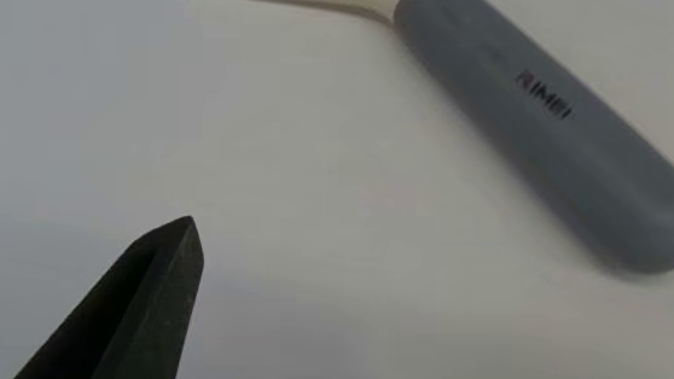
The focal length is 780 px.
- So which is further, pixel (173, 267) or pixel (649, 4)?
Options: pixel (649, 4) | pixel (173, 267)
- pixel (649, 4)
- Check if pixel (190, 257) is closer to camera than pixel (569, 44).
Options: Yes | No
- Yes
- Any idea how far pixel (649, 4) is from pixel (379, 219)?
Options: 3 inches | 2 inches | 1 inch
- 3 inches
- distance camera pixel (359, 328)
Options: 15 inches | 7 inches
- 7 inches
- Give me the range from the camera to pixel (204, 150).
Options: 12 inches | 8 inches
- 8 inches
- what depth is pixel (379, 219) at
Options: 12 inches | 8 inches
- 8 inches
